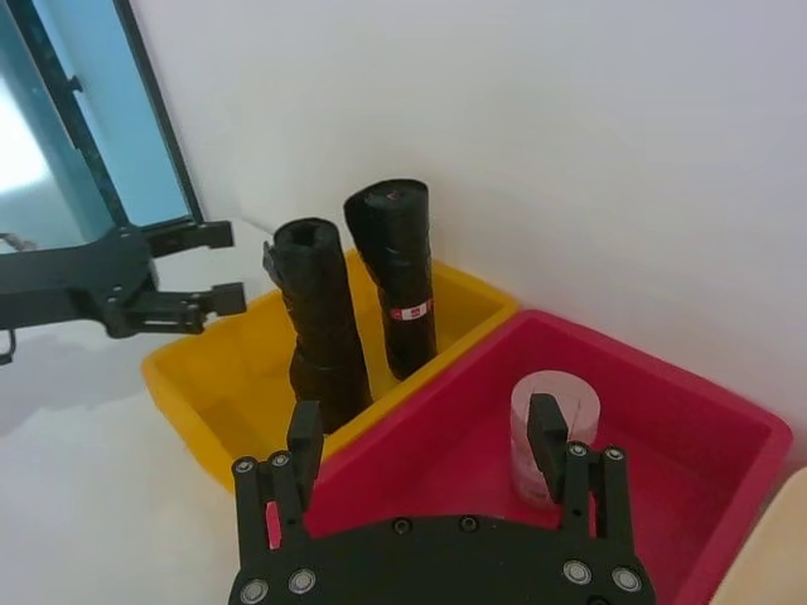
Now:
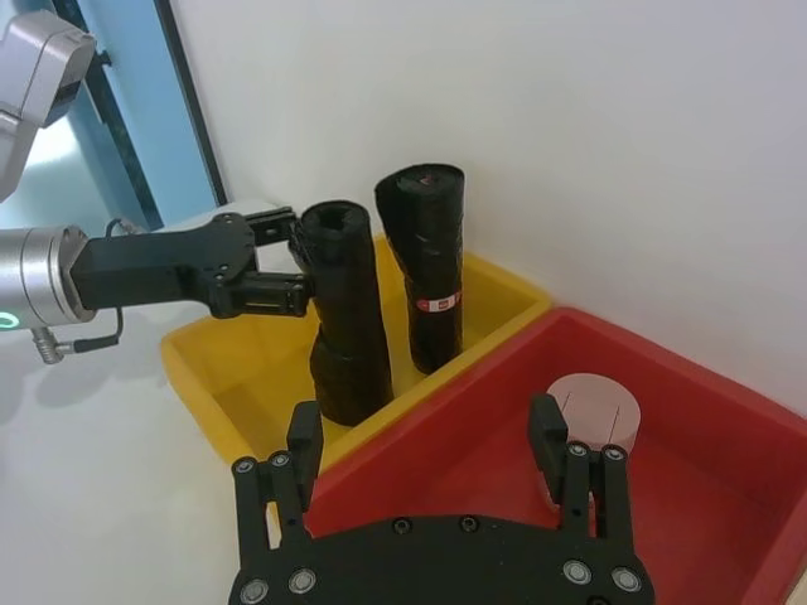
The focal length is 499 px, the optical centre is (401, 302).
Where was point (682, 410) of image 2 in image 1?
[642, 400]
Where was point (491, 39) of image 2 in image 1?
[447, 61]
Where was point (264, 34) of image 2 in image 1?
[233, 59]
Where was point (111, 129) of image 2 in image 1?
[84, 153]
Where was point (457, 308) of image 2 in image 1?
[429, 315]
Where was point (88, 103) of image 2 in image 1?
[59, 129]
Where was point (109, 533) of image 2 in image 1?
[97, 551]
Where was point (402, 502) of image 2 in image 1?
[384, 503]
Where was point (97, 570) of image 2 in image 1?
[87, 588]
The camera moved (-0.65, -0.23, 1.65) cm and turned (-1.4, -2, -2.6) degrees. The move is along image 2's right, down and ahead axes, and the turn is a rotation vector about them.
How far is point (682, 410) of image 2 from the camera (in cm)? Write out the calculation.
Match in image 1: (642, 400)
Lens distortion: small
With the camera's turn undone = (642, 400) rotated by (1.4, 2, 2.6) degrees = (658, 400)
Parallax in x = 658 - 682 = -24 px
Pixels from centre = 658 - 401 = 257 px
Depth = (focal length · move right - pixels from centre · move ahead) / parallax = (499 · (-0.65) - 257 · 1.65) / (-24) = (-324.35 - 424.05) / (-24) = -748.4 / (-24) = 31.2 cm
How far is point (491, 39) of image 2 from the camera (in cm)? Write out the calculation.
Match in image 1: (447, 61)
Lens distortion: small
With the camera's turn undone = (447, 61) rotated by (1.4, 2, 2.6) degrees = (477, 48)
Parallax in x = 477 - 491 = -14 px
Pixels from centre = 477 - 401 = 76 px
Depth = (focal length · move right - pixels from centre · move ahead) / parallax = (499 · (-0.65) - 76 · 1.65) / (-14) = (-324.35 - 125.4) / (-14) = -449.75 / (-14) = 32.1 cm
